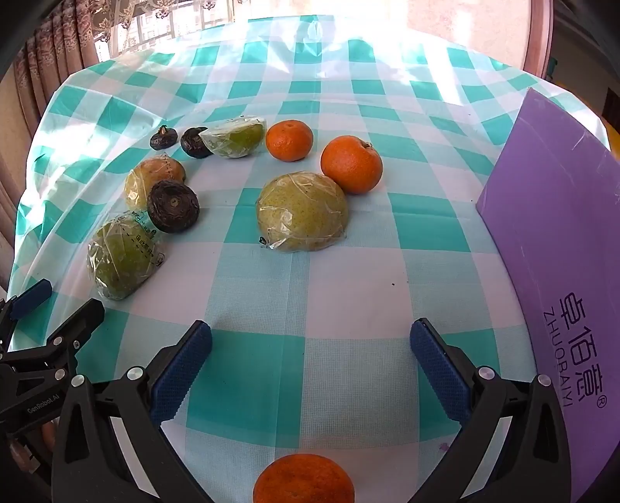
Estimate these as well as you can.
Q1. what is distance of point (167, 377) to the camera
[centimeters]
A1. 6.5 centimeters

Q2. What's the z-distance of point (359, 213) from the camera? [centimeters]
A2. 16.3 centimeters

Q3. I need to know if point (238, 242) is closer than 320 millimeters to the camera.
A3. yep

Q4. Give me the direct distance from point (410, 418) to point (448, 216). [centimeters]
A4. 14.5 centimeters

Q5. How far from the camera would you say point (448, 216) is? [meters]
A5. 0.163 meters

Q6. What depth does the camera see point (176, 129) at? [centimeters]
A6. 28.0 centimeters

